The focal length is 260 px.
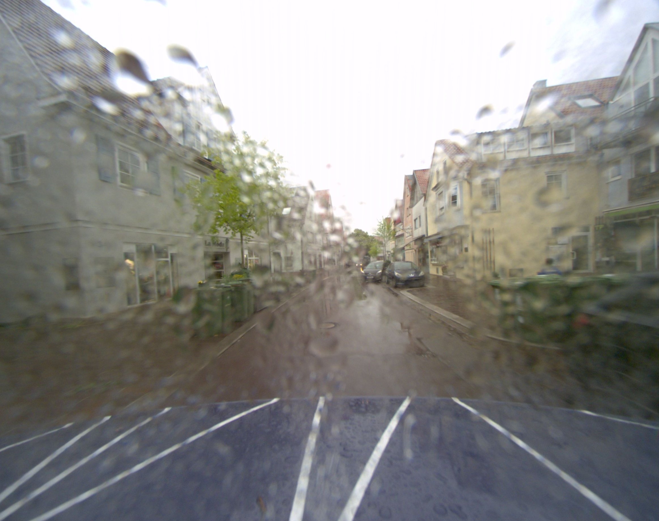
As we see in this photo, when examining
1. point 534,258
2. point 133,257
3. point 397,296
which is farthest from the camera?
point 534,258

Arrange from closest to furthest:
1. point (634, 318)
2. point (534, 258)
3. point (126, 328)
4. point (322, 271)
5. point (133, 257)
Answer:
point (634, 318) < point (126, 328) < point (133, 257) < point (534, 258) < point (322, 271)

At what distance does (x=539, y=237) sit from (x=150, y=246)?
18676 mm

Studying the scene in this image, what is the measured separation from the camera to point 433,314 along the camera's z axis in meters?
7.88

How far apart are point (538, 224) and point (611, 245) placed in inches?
116

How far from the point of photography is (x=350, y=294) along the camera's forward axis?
13.3 metres

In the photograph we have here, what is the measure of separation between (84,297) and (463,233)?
1759 cm

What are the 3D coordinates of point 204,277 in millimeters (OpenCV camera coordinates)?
(-5812, 823, 11789)

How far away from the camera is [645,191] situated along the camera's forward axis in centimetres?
1157

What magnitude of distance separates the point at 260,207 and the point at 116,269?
491 centimetres

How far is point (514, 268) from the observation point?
576 inches

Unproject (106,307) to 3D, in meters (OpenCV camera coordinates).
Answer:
(-6.76, 1.43, 7.56)

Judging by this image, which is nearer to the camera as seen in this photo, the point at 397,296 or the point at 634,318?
the point at 634,318

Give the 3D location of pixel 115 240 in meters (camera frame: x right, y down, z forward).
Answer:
(-6.75, -0.61, 7.95)

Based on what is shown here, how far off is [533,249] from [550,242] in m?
0.80

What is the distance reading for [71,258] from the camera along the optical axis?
7.00 m

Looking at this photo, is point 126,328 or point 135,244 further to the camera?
point 135,244

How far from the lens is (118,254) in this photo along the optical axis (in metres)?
8.02

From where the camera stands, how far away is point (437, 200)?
18182 millimetres

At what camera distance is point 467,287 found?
15757mm

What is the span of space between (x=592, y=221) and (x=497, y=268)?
5.10 meters

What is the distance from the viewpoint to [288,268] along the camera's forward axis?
101ft

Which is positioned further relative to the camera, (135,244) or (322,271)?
(322,271)
